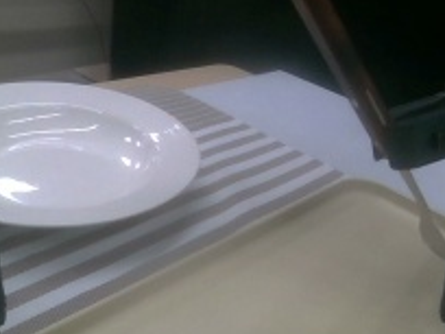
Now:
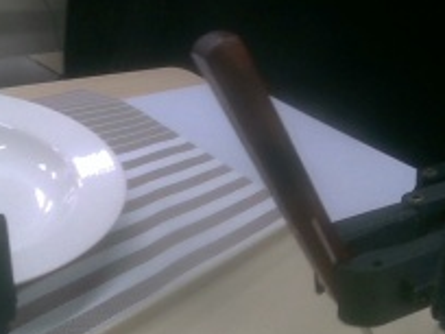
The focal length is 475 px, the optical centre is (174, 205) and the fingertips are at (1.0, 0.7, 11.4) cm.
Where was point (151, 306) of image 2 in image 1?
[229, 242]
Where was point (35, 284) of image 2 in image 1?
[131, 228]
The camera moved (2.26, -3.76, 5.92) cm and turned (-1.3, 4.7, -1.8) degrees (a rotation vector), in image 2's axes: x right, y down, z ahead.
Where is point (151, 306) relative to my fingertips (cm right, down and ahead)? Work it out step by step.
Match in image 1: (229, 242)
Lens distortion: small
With the camera's turn undone = (229, 242) rotated by (1.3, -4.7, 1.8) degrees = (189, 232)
Disparity in y = 232 - 306 = -74 px
Pixels from centre = 232 - 205 = 27 px
Depth = (focal length * move down - pixels from centre * move ahead) / disparity = (475 * (-3.76) - 27 * 5.92) / (-74) = (-1786 - 159.84) / (-74) = -1945.84 / (-74) = 26.3 cm
Right of the camera = (x - centre x) * depth / focal length = (151 - 174) * 26.3 / 475 = -1.3 cm
Down from the camera = (y - centre y) * depth / focal length = (306 - 205) * 26.3 / 475 = 5.6 cm
From the fingertips = (right, down, depth) - fingertips = (-1.3, 5.6, 26.3) - (1.0, 0.7, 11.4) = (-2.3, 4.9, 14.9) cm
Between the fingers? no
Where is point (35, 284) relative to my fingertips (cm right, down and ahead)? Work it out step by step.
Match in image 1: (131, 228)
Lens distortion: small
With the camera's turn undone = (131, 228) rotated by (1.3, -4.7, 1.8) degrees = (91, 215)
Disparity in y = 215 - 284 = -69 px
Pixels from centre = 215 - 205 = 10 px
Depth = (focal length * move down - pixels from centre * move ahead) / disparity = (475 * (-3.76) - 10 * 5.92) / (-69) = (-1786 - 59.2) / (-69) = -1845.2 / (-69) = 26.7 cm
Right of the camera = (x - centre x) * depth / focal length = (35 - 174) * 26.7 / 475 = -7.8 cm
Down from the camera = (y - centre y) * depth / focal length = (284 - 205) * 26.7 / 475 = 4.4 cm
From the fingertips = (right, down, depth) - fingertips = (-7.8, 4.4, 26.7) - (1.0, 0.7, 11.4) = (-8.8, 3.7, 15.3) cm
Between the fingers? no
